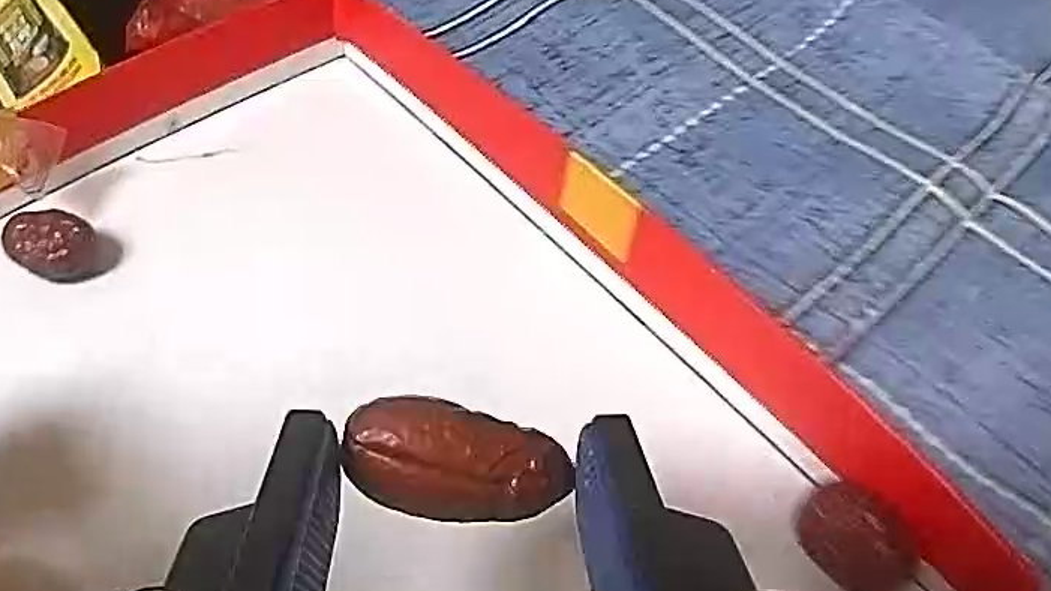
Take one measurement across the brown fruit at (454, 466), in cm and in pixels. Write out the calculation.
Actual size ≈ 1.5 cm
Opposite edges: (438, 519), (472, 412)
Apparent size = sqrt((472 - 438)^2 + (519 - 412)^2) = 112 px
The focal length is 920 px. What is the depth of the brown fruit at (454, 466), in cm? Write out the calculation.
Depth = focal length * actual size / apparent size = 920 * 1.5 / 112 = 12.3 cm
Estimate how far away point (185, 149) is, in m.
0.275
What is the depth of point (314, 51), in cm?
29.7
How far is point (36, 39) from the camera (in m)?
0.740
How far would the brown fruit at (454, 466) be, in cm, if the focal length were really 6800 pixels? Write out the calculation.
Depth = focal length * actual size / apparent size = 6800 * 1.5 / 112 = 91.1 cm
